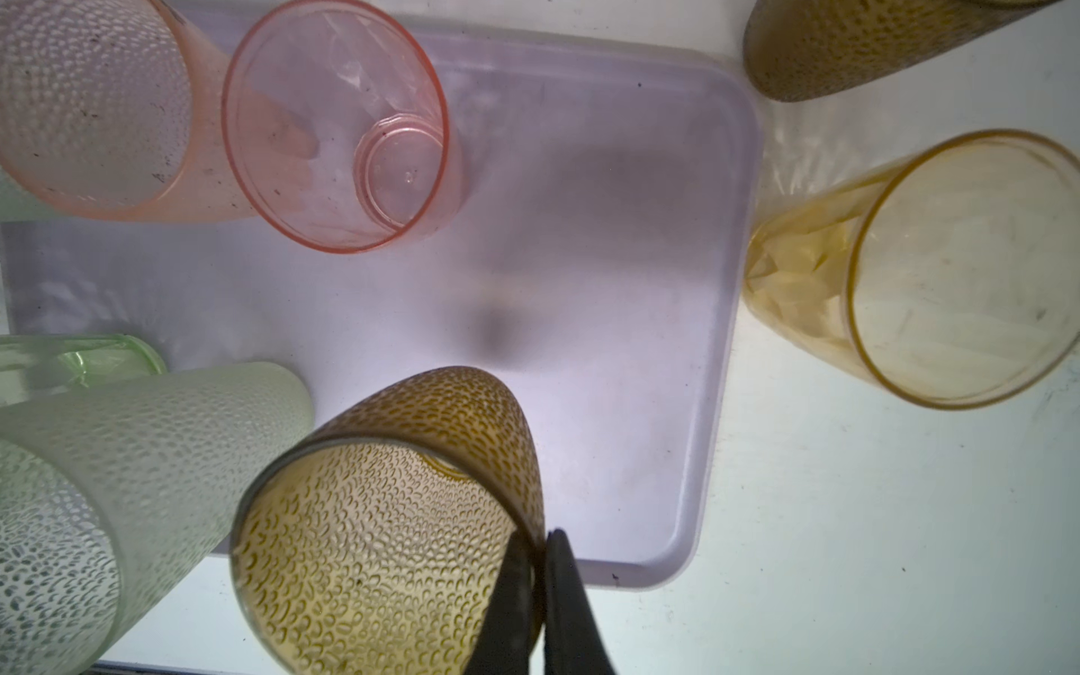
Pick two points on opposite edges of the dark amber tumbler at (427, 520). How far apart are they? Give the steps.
Physical size ≈ 6.9 cm
Edge pixels: (236, 520), (543, 520)
Size in the image = 543 - 236 = 307 px
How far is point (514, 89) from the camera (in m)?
0.190
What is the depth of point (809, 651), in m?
0.247
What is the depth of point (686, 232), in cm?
20.1
